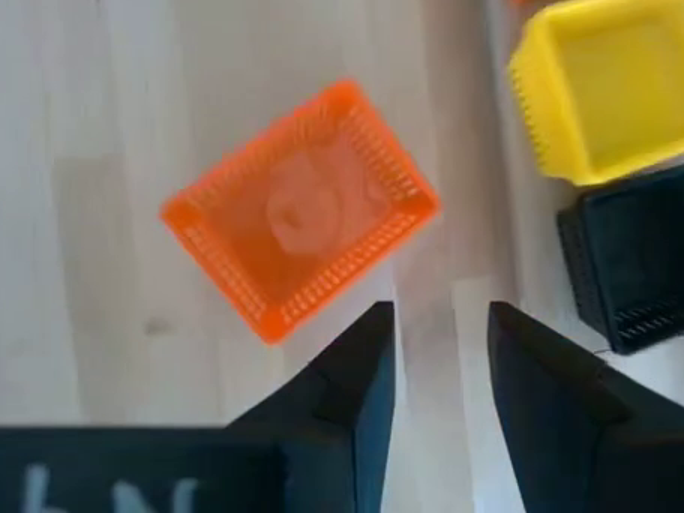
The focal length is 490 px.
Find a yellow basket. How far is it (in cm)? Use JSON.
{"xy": [635, 78], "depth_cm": 38.0}
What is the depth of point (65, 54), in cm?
33.3
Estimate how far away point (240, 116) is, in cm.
36.3
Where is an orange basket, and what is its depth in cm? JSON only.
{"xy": [315, 200], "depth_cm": 37.7}
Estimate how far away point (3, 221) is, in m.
0.324
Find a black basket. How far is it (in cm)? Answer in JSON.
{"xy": [665, 233], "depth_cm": 40.3}
